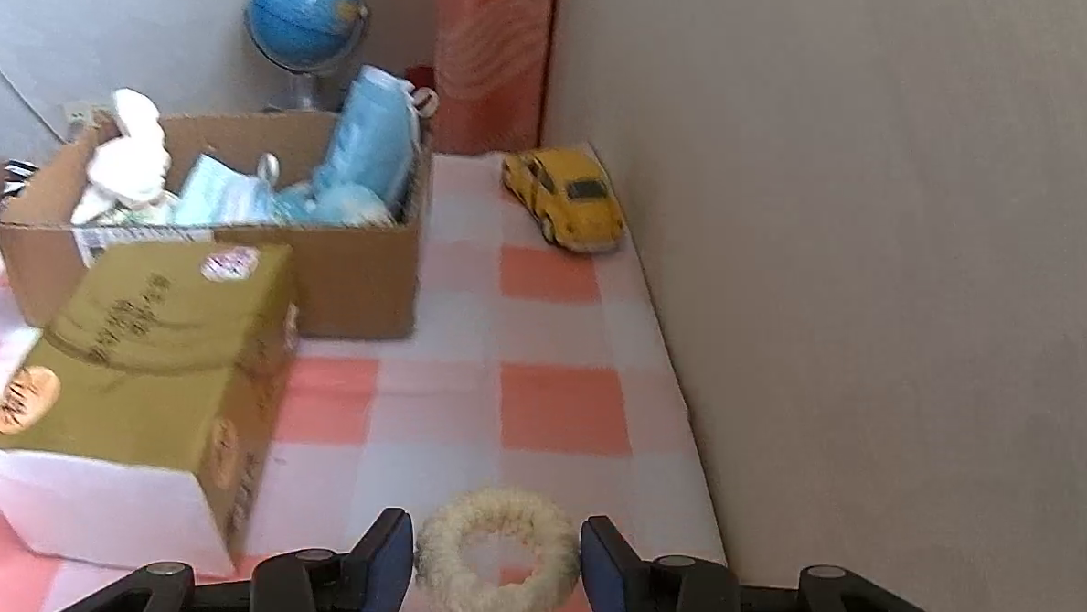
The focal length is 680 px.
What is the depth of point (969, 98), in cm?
12.1
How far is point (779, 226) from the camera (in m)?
0.226
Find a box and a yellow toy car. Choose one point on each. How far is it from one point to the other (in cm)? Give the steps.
Box: pixel (122, 446), depth ≈ 18.4 cm
Yellow toy car: pixel (564, 187), depth ≈ 39.7 cm
Gap across the image ≈ 20.3 cm
Depth gap = 39.7 − 18.4 = 21.3 cm
Total distance = √(gap across the image² + depth gap²) = √(20.3² + 21.3²) = 29.4 cm
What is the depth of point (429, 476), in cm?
26.2
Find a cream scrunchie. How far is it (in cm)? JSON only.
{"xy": [477, 607], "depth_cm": 13.3}
